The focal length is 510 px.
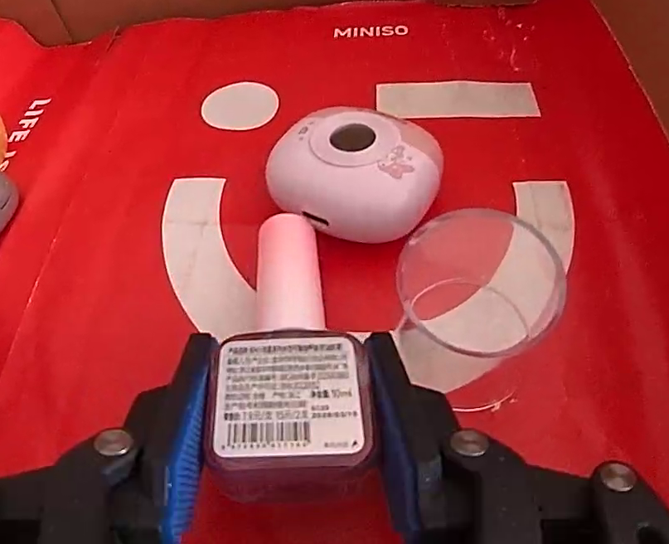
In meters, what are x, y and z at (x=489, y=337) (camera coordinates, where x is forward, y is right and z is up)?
(0.134, 0.042, -0.018)

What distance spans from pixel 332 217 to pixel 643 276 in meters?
0.095

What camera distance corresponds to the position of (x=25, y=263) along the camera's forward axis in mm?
161

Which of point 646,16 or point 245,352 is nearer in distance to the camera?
point 245,352

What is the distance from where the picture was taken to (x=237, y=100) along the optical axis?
0.199 metres

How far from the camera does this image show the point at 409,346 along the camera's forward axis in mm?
135

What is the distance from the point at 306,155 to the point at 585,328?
0.313ft

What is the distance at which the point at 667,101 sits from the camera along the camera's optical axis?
0.427ft

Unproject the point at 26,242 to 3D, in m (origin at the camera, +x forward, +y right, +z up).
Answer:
(0.167, -0.116, 0.009)

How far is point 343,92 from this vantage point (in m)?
0.197

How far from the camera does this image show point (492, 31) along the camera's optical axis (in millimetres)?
211

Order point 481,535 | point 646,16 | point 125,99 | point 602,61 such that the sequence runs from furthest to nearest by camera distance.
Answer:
point 125,99
point 602,61
point 646,16
point 481,535

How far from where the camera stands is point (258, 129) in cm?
18.9

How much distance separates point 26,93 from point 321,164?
0.656 feet

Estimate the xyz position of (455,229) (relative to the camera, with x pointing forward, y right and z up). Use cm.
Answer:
(14.7, 3.6, 1.2)

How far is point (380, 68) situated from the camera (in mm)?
204

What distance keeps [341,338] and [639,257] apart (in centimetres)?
9.5

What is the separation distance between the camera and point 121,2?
0.762 feet

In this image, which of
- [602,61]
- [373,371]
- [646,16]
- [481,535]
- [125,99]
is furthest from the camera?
[125,99]

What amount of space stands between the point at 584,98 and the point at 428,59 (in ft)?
0.232

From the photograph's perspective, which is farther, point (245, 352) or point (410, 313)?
point (410, 313)

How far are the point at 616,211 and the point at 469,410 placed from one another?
0.266 feet

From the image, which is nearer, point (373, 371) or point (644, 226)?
point (373, 371)
